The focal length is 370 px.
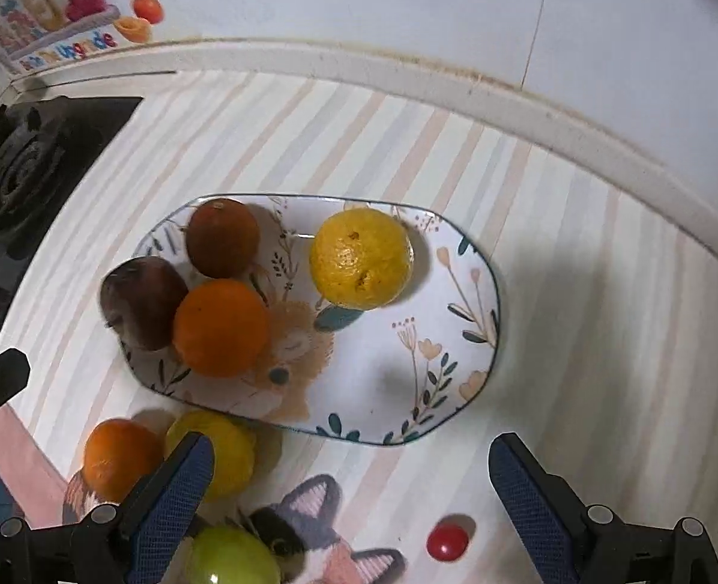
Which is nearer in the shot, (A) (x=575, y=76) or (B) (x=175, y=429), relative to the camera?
(B) (x=175, y=429)

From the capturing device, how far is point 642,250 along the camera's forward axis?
0.26m

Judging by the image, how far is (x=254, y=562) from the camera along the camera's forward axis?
0.17 m

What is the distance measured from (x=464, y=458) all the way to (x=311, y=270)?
0.15 meters

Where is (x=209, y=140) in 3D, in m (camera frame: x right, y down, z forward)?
(-0.151, -0.159, 0.340)

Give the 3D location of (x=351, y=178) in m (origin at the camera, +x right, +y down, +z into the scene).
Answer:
(-0.006, -0.095, 0.301)

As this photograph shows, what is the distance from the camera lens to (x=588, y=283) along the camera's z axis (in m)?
0.25

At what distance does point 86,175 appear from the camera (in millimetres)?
356

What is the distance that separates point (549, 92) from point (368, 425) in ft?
0.99

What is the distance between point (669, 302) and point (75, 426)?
0.53 meters

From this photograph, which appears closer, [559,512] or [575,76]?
[559,512]

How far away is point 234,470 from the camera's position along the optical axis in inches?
7.40

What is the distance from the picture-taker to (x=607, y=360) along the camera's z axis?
22.8cm

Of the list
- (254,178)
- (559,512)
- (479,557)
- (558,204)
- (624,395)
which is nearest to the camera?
(559,512)

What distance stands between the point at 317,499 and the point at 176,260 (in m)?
0.21

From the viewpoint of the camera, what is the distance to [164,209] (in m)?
0.31

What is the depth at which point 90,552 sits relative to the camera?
4.7 cm

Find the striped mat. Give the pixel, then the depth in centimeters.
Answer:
(593, 347), 23.3 centimeters
